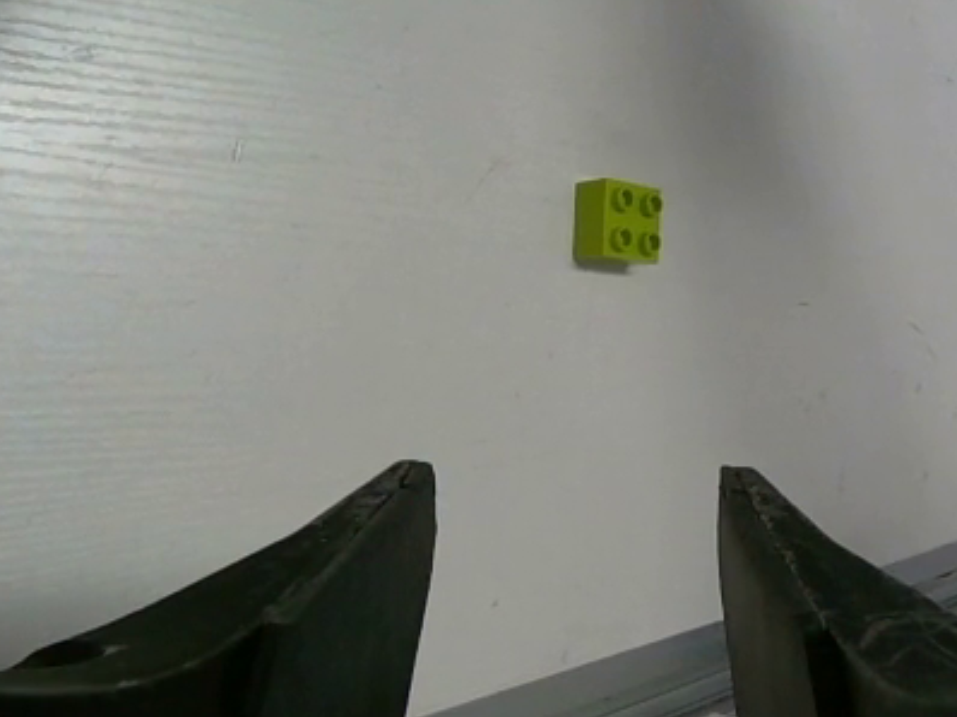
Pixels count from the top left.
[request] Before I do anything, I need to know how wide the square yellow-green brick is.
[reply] 36 millimeters
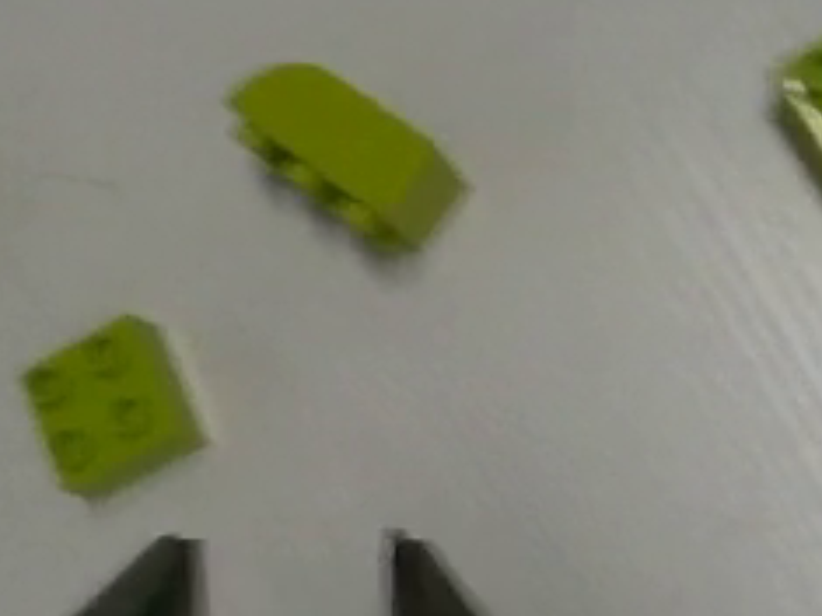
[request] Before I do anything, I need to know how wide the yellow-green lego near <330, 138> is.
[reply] 25 millimeters
